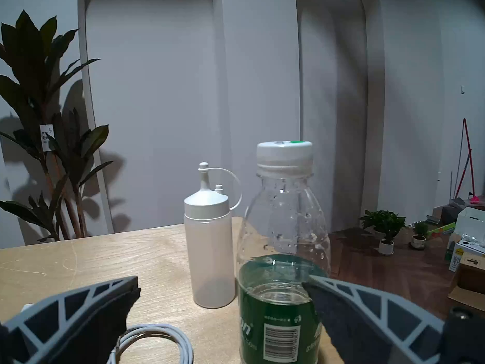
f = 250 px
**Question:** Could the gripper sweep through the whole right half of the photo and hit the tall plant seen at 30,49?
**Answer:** no

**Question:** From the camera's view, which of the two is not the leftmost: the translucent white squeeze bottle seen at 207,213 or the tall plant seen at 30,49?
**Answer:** the translucent white squeeze bottle

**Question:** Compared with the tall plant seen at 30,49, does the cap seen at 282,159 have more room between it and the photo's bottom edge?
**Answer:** no

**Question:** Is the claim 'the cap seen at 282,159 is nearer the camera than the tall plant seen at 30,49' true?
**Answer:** yes

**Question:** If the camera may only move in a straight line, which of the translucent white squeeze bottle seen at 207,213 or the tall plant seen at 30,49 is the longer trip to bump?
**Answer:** the tall plant

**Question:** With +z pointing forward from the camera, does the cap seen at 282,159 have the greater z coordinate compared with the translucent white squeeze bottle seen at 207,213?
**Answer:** no

